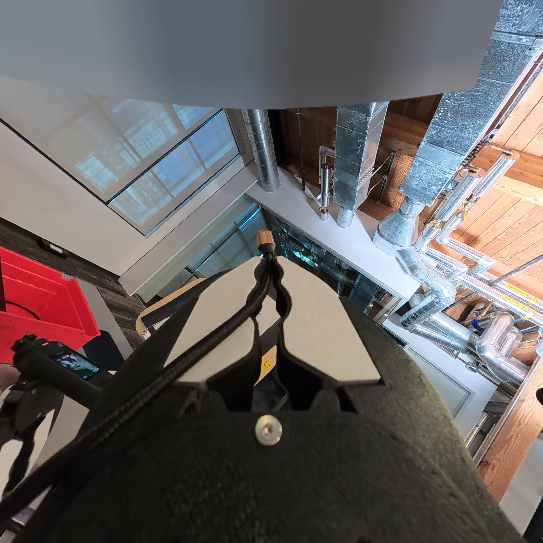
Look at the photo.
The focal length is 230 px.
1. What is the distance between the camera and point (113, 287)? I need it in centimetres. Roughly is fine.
312 cm
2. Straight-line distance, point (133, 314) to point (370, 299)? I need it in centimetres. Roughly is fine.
407 cm
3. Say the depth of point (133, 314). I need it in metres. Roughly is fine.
2.91 m
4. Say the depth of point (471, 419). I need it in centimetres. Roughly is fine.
312 cm
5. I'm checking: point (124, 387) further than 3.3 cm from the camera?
yes
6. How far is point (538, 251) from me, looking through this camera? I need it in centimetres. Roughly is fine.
229 cm
